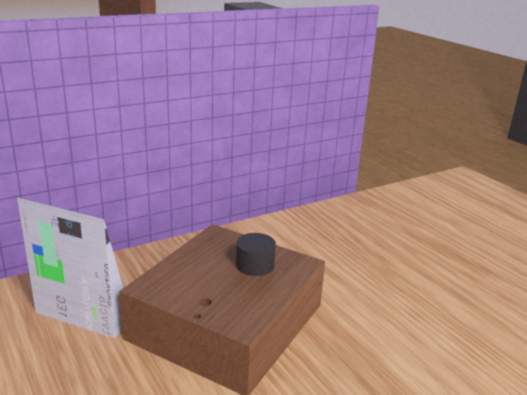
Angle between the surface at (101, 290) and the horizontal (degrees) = 90
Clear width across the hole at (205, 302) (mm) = 13
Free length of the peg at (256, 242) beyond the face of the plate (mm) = 30
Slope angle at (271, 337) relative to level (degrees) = 90
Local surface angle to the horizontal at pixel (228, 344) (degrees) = 90
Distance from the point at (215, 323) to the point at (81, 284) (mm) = 159
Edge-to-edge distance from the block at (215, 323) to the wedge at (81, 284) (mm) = 9
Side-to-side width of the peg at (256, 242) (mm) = 44
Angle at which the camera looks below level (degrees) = 26
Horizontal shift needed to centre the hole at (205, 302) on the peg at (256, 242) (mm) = 87
